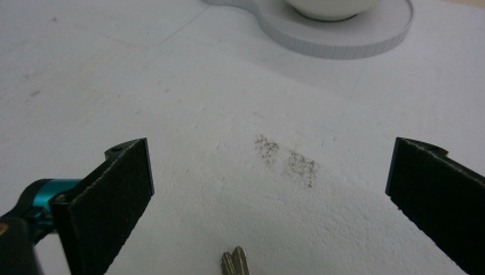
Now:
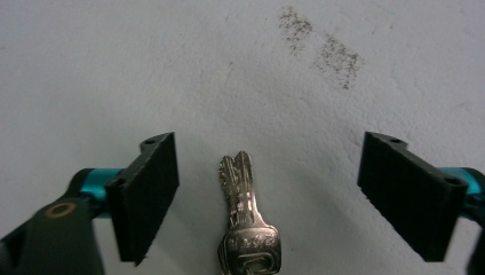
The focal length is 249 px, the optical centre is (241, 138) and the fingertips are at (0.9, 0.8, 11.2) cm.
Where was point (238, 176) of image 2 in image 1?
[236, 268]
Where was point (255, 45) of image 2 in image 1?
[240, 163]
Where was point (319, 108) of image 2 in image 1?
[293, 204]
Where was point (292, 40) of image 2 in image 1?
[265, 157]
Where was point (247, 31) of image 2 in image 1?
[233, 154]
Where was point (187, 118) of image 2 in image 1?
[193, 225]
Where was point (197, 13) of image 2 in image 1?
[196, 146]
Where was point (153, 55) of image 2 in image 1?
[166, 179]
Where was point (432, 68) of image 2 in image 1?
[369, 163]
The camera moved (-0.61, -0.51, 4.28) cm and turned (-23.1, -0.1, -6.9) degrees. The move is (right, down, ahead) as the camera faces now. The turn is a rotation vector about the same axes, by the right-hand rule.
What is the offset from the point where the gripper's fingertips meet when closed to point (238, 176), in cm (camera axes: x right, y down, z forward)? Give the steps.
In image 1: (236, 268)
Lens distortion: small
With the camera's turn undone = (236, 268) rotated by (23.1, 0.1, 6.9) degrees = (229, 156)
Parallax in y = 156 - 176 = -20 px
Pixels from centre = 156 - 138 = 18 px
Depth = (focal length * move down - pixels from centre * move ahead) / parallax = (249 * (-0.51) - 18 * 4.28) / (-20) = (-126.99 - 77.04) / (-20) = -204.03 / (-20) = 10.2 cm
Right of the camera = (x - centre x) * depth / focal length = (238 - 241) * 10.2 / 249 = -0.1 cm
Down from the camera = (y - centre y) * depth / focal length = (176 - 138) * 10.2 / 249 = 1.6 cm
From the fingertips = (right, down, depth) - fingertips = (-0.1, 1.6, 10.2) - (0.9, 0.8, 11.2) = (-1.0, 0.8, -1.0) cm
Between the fingers? yes
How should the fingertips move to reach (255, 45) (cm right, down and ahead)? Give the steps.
In image 1: (240, 163)
Lens distortion: small
With the camera's turn undone = (240, 163) rotated by (23.1, 0.1, 6.9) degrees = (244, 60)
Parallax in y = 60 - 45 = 15 px
Pixels from centre = 60 - 138 = -78 px
Depth = (focal length * move down - pixels from centre * move ahead) / parallax = (249 * (-0.51) - (-78) * 4.28) / 15 = (-126.99 - (-333.84)) / 15 = 206.85 / 15 = 13.8 cm
Right of the camera = (x - centre x) * depth / focal length = (255 - 241) * 13.8 / 249 = 0.8 cm
Down from the camera = (y - centre y) * depth / focal length = (45 - 138) * 13.8 / 249 = -5.2 cm
From the fingertips = (right, down, depth) - fingertips = (0.8, -5.2, 13.8) - (0.9, 0.8, 11.2) = (-0.1, -6.0, 2.6) cm
Between the fingers? no
